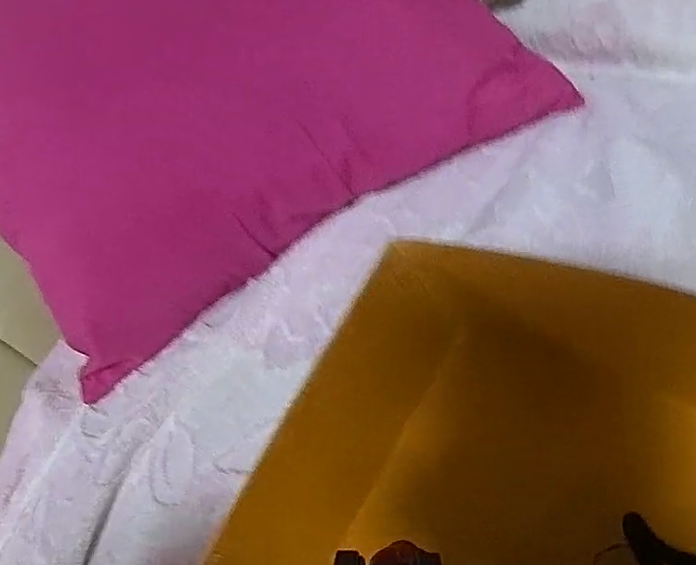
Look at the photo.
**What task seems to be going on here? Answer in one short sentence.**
The gripper seems to be reaching over an open yellow-orange box, perhaps to put something in or take something out.

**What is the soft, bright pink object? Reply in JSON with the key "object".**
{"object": "pillow"}

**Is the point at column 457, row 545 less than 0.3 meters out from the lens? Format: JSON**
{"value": true}

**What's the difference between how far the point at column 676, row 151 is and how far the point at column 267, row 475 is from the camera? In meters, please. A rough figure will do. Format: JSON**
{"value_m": 0.10}

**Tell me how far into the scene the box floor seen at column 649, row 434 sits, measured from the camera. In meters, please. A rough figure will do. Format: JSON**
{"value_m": 0.17}

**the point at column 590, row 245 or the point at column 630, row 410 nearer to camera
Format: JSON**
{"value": "point at column 630, row 410"}

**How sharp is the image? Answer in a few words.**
Somewhat soft and slightly blurry.

